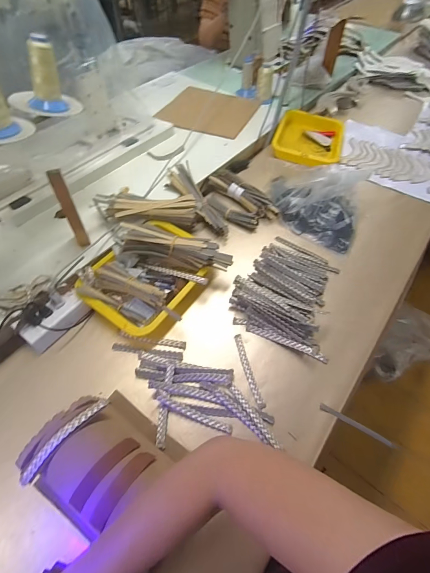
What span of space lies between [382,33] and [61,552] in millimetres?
2155

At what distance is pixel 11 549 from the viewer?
396 millimetres

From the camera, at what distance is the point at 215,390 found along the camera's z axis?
20.01 inches

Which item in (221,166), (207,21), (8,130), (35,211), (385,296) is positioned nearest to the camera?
(8,130)

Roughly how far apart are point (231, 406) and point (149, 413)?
13.7 cm

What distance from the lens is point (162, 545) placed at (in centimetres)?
28.2

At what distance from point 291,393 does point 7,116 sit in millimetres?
667

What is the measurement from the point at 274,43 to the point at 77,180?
0.938 m

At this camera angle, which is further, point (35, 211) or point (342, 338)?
point (35, 211)

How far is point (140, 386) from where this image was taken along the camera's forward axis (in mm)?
526

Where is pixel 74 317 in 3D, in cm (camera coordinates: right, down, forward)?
(-27.1, 6.1, 58.0)

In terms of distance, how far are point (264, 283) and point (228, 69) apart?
965mm

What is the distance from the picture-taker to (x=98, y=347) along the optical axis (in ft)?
1.854

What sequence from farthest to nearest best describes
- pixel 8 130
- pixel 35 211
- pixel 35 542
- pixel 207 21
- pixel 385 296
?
pixel 207 21 → pixel 35 211 → pixel 385 296 → pixel 8 130 → pixel 35 542

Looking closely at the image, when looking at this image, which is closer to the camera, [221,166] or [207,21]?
[221,166]

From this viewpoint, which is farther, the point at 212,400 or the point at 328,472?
the point at 328,472

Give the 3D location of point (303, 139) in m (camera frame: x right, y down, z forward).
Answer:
(0.280, -0.468, 0.951)

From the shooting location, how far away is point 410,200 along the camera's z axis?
0.787m

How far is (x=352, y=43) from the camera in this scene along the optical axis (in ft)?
4.132

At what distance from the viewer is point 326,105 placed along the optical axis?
39.48 inches

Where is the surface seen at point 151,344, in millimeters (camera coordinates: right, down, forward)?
(-118, 108, 561)

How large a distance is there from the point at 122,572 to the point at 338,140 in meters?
1.084

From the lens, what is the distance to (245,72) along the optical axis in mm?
1029
